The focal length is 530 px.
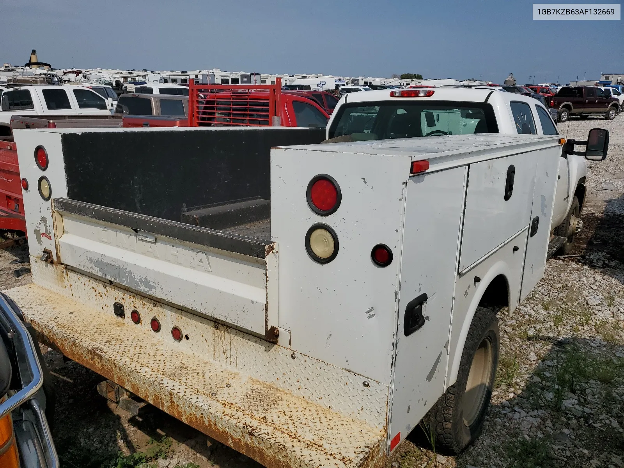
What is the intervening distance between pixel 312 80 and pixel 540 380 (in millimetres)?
39984

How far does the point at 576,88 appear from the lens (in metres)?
32.0

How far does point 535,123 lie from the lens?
198 inches

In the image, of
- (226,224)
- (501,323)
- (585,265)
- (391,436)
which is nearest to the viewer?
(391,436)

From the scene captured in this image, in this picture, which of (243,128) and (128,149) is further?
(243,128)

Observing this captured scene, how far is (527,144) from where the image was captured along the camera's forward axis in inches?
124

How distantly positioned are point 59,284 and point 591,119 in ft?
125

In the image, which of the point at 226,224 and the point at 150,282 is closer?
the point at 150,282

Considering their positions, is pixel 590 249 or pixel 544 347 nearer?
pixel 544 347

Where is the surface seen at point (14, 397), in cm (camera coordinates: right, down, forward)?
(-99, 55, 176)

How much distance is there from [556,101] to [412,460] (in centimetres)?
3336

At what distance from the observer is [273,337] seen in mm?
2248

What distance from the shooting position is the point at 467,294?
257cm

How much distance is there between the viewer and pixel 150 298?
2.76 meters

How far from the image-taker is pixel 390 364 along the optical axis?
6.42 ft

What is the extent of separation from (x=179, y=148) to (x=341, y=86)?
1273 inches

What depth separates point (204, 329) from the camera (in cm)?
255

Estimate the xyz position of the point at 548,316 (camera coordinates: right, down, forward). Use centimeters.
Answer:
(227, 79, 509)

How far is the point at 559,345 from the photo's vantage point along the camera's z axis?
179 inches

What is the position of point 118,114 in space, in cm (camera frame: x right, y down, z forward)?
(-452, -278, 1240)

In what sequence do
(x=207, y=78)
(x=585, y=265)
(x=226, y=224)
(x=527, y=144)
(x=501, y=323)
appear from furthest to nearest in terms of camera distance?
(x=207, y=78) > (x=585, y=265) > (x=501, y=323) > (x=226, y=224) > (x=527, y=144)

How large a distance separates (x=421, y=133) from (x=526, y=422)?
2.45 m

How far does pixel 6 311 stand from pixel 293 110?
6.65m
